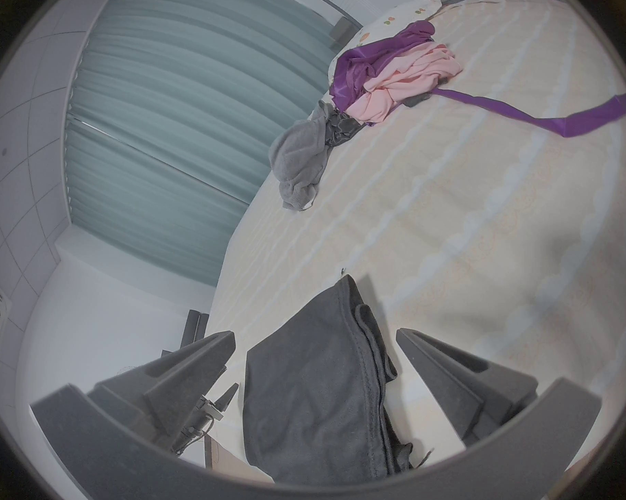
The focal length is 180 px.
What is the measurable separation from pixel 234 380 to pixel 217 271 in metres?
2.233

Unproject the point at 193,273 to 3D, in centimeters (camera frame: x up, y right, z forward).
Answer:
(-34.3, -171.3, 224.2)

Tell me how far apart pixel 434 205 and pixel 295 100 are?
1.499 metres

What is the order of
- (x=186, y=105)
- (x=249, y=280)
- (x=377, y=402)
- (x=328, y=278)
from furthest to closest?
(x=186, y=105)
(x=249, y=280)
(x=328, y=278)
(x=377, y=402)

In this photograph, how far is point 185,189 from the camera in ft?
4.772

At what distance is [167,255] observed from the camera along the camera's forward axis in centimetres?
194.0

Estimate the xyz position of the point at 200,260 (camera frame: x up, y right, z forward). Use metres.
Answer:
(-0.139, -1.485, 2.100)

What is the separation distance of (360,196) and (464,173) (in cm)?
14.1

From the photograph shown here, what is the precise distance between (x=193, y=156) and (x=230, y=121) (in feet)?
1.517

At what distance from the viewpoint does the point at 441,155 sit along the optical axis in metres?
0.155

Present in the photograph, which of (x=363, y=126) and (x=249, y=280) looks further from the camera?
(x=249, y=280)

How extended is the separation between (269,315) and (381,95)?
1.538 ft

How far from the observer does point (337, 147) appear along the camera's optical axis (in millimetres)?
389

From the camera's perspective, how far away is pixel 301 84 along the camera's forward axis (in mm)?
1036

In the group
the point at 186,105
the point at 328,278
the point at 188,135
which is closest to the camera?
the point at 328,278

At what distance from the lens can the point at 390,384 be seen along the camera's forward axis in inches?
4.69

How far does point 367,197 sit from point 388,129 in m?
0.142

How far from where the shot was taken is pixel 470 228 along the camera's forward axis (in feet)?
0.375

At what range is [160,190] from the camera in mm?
1382

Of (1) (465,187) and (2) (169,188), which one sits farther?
(2) (169,188)

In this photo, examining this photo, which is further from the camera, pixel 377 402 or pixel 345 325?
pixel 345 325

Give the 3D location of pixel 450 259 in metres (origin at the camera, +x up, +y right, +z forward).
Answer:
(-0.008, 0.111, 0.122)

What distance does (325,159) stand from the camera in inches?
15.82
